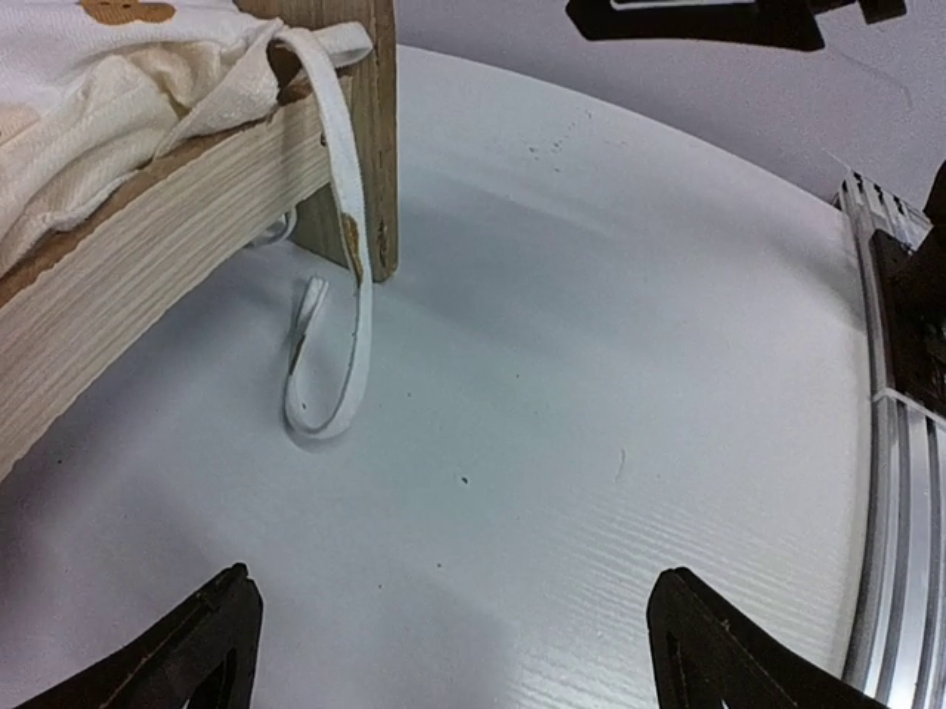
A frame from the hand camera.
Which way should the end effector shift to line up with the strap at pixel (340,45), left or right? Looks like left.
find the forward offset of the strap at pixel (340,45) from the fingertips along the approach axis About 127 mm.
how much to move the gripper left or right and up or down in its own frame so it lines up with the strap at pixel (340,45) The gripper should go 43 mm left and 119 mm up.
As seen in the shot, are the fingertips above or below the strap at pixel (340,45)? The fingertips appear below the strap at pixel (340,45) in the shot.
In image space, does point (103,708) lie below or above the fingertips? In the picture, point (103,708) is below the fingertips.
